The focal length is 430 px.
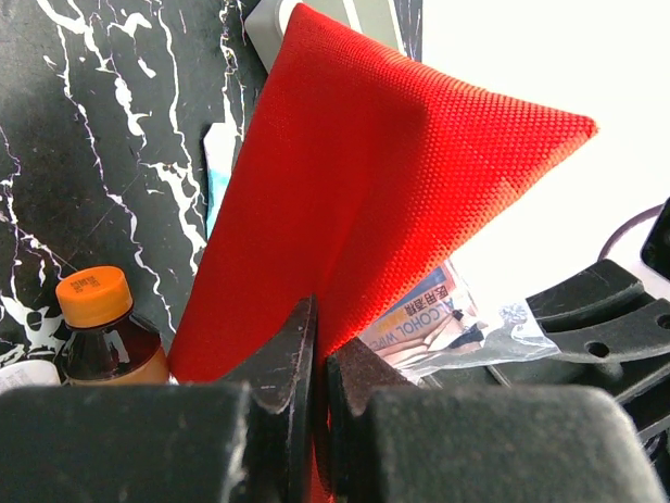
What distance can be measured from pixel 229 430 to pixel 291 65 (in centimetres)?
14.3

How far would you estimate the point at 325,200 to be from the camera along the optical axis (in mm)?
137

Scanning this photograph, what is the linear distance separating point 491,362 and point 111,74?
0.213 m

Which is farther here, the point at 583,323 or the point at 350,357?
the point at 583,323

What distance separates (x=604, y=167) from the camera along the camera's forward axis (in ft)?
1.721

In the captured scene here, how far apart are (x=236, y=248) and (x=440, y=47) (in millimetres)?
497

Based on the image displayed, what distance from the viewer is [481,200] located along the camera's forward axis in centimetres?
9.1

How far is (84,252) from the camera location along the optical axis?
0.670 ft

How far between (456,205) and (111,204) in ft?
0.603

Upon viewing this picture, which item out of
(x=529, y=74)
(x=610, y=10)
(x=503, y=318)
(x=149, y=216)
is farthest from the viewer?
(x=529, y=74)

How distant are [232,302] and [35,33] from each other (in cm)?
13.6

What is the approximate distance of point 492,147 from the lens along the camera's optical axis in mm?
92

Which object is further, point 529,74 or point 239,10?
point 529,74

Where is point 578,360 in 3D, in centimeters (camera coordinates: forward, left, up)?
(17.4, -9.9, -4.4)

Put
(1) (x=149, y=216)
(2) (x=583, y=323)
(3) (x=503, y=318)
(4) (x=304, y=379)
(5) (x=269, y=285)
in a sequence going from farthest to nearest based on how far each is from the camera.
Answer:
1. (1) (x=149, y=216)
2. (2) (x=583, y=323)
3. (3) (x=503, y=318)
4. (5) (x=269, y=285)
5. (4) (x=304, y=379)

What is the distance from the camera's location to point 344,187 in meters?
0.129

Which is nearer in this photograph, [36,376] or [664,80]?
[36,376]

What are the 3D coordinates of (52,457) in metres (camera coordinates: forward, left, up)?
(0.030, 0.020, -0.015)

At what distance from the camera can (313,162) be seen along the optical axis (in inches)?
5.57

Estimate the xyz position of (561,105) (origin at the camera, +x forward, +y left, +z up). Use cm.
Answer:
(51.7, -27.4, 17.6)

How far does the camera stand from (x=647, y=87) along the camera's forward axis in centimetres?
47.0

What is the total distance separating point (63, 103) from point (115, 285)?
0.083 metres

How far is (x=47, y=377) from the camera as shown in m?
0.170
